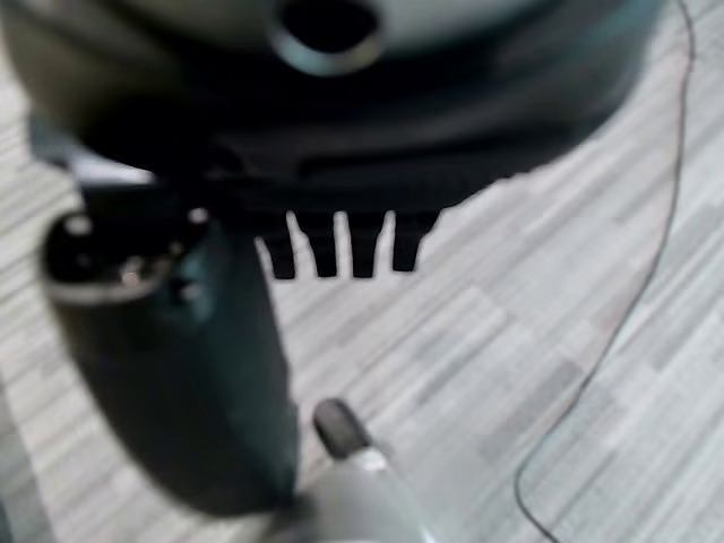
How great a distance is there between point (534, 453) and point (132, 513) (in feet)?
2.08

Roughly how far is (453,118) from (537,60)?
1.3 centimetres

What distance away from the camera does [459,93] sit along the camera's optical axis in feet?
0.16

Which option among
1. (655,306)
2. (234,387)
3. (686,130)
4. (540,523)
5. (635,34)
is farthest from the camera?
(686,130)

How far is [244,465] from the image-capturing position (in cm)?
8.9

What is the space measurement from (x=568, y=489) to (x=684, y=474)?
179 mm

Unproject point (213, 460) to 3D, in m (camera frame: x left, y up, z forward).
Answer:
(0.036, -0.043, 0.083)

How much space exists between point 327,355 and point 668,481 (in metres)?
0.56

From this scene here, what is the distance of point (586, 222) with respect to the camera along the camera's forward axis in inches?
28.72

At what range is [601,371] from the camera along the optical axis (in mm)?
585

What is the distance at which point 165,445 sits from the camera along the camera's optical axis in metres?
0.08

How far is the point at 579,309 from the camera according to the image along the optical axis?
641mm

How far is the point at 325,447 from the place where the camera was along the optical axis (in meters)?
0.54

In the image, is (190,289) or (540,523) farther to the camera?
(540,523)

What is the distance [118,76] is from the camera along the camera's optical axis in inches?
1.80

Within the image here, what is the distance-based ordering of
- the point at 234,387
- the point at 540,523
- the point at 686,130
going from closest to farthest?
the point at 234,387 < the point at 540,523 < the point at 686,130

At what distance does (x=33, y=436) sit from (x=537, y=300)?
3.104ft

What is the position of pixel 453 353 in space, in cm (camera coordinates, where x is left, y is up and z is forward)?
(-16.6, -12.9, 61.7)

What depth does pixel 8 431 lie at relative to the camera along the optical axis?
60.1 centimetres

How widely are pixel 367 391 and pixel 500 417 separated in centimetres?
22.4

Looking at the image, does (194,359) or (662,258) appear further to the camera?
(662,258)

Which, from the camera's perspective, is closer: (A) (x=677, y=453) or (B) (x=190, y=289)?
(B) (x=190, y=289)

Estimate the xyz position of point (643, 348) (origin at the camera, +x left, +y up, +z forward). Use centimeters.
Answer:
(-49.4, -11.7, 59.9)
